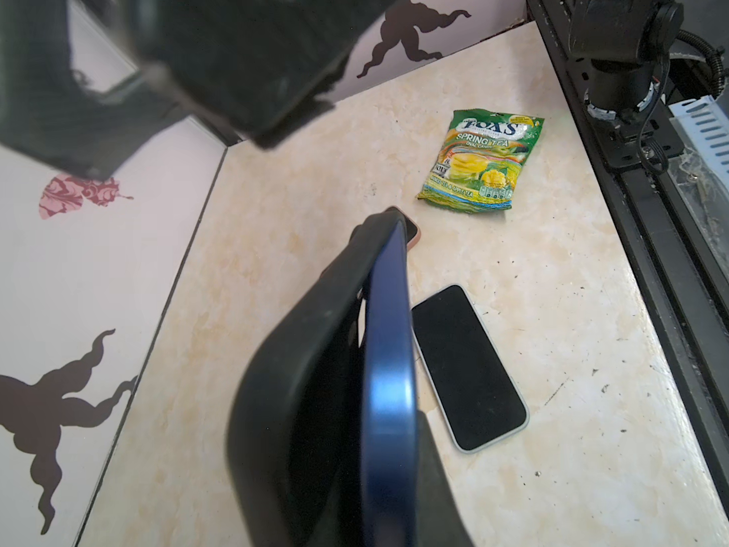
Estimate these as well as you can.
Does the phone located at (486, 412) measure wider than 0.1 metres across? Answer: no
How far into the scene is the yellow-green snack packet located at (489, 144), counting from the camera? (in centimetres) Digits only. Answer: 45
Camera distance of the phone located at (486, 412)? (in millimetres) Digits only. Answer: 313
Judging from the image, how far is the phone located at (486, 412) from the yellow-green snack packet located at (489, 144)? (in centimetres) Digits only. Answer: 31
